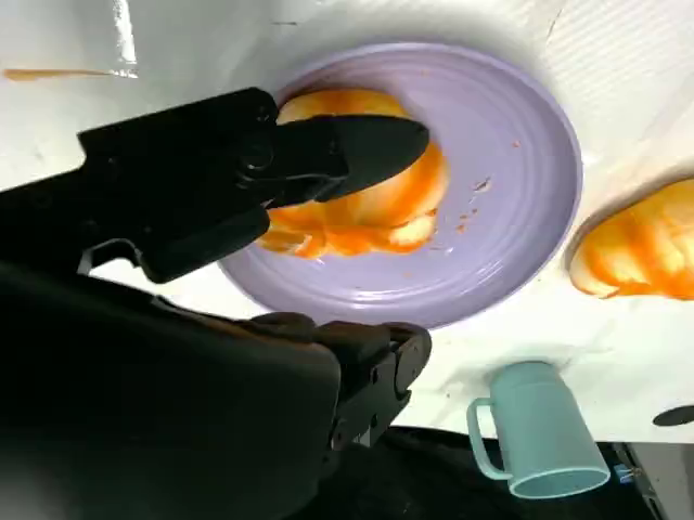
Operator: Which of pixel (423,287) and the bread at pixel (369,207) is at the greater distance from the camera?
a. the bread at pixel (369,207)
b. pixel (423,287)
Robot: b.
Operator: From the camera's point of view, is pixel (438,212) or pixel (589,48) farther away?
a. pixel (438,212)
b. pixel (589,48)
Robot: a.
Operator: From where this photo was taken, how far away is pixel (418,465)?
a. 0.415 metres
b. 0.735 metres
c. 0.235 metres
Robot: b.
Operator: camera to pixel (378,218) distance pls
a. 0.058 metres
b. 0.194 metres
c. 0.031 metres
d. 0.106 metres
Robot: b.
